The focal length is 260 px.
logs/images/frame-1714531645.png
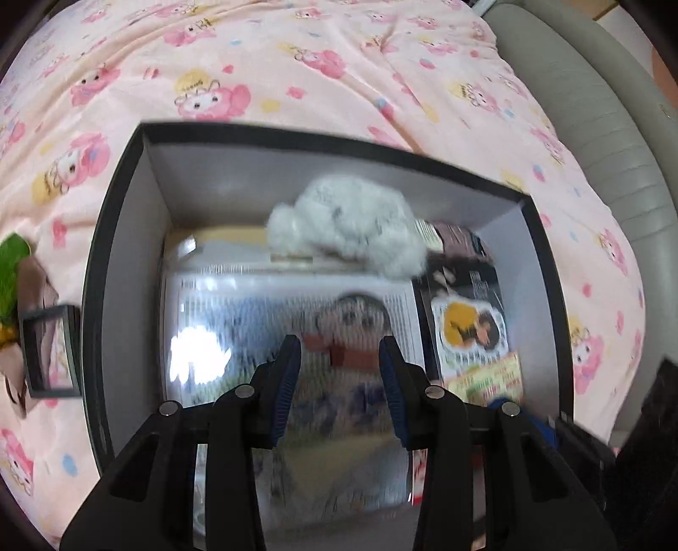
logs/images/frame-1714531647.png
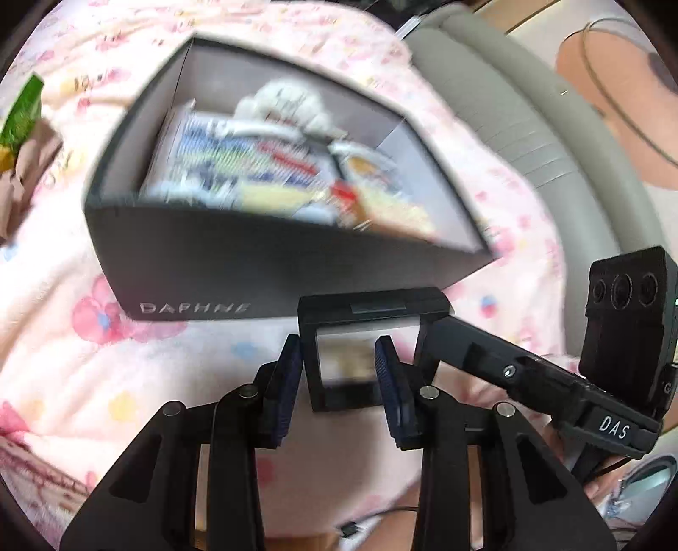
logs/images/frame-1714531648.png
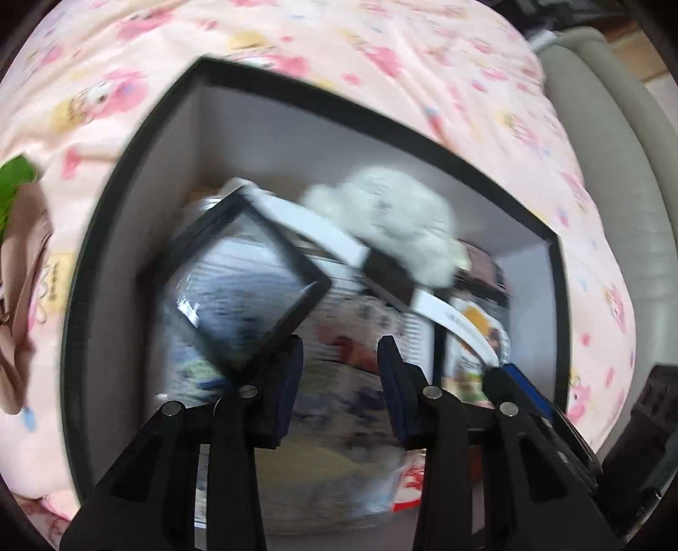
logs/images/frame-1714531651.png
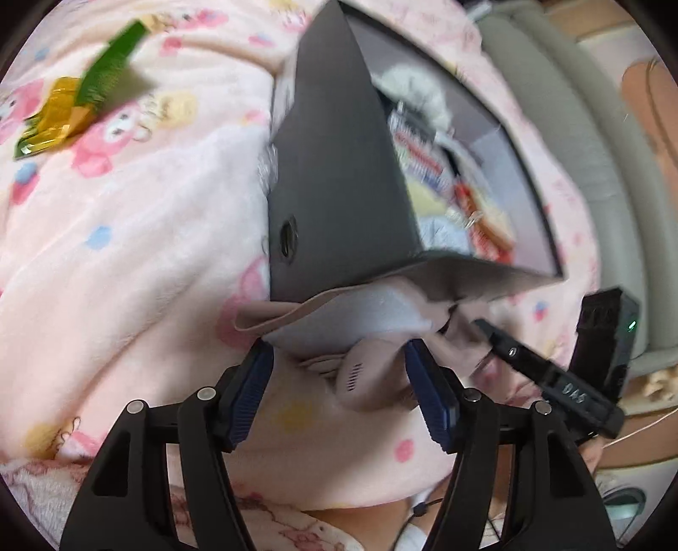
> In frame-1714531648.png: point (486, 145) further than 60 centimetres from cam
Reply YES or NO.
NO
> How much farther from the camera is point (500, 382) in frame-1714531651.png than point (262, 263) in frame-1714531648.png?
10.3 centimetres
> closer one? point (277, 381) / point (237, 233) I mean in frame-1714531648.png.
point (277, 381)
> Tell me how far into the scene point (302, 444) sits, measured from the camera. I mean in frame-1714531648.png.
11.5 centimetres
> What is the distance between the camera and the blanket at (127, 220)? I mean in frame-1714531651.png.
10.0 centimetres
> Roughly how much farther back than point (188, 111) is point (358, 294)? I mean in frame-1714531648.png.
5.6 centimetres
